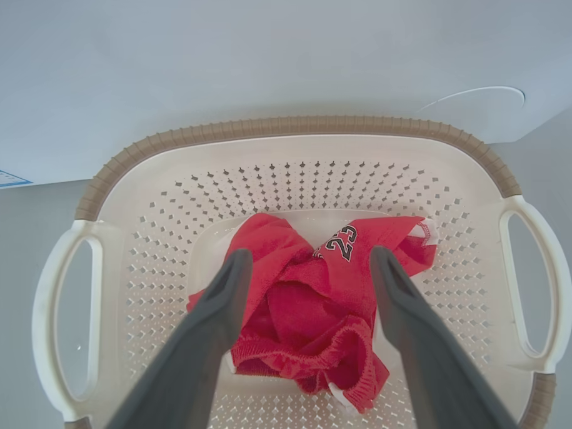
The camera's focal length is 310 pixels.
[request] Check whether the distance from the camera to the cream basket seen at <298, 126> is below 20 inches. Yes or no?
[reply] yes
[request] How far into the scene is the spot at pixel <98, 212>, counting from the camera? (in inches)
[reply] The estimated depth of the spot at pixel <98, 212> from the camera is 9 inches.
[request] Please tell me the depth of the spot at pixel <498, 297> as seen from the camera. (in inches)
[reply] The distance from the camera to the spot at pixel <498, 297> comes out to 8 inches.
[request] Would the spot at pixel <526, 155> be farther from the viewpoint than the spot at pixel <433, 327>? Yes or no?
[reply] yes
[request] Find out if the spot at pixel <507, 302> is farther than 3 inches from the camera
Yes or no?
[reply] yes
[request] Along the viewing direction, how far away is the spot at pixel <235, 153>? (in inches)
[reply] The depth of the spot at pixel <235, 153> is 9 inches.
